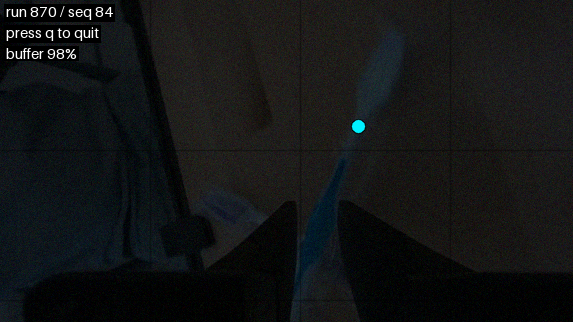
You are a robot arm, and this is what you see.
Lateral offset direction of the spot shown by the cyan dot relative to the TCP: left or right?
right

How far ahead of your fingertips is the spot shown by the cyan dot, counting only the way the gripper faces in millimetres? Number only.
39

